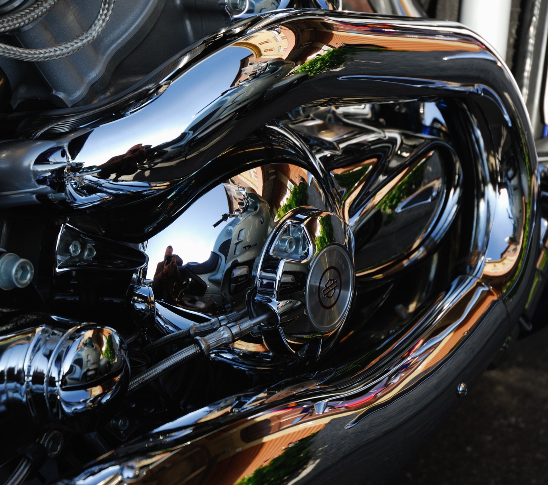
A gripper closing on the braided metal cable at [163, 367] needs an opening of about 0.3in.
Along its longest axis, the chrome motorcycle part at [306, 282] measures 4.7in.
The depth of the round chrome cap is 30.0in.
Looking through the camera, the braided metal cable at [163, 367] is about 27.1in away.
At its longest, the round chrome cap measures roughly 2.9in.
